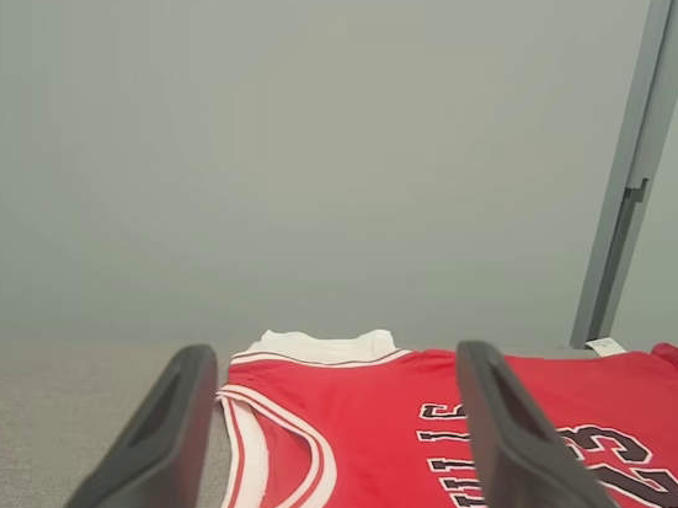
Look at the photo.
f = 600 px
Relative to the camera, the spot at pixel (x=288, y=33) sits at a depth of 765 mm.
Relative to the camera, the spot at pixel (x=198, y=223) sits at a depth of 815 mm.
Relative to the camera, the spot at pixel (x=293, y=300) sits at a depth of 860 mm.
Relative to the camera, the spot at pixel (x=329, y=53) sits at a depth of 777 mm.
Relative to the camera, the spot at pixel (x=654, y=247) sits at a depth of 903 mm.
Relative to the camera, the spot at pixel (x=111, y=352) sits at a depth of 504 mm.
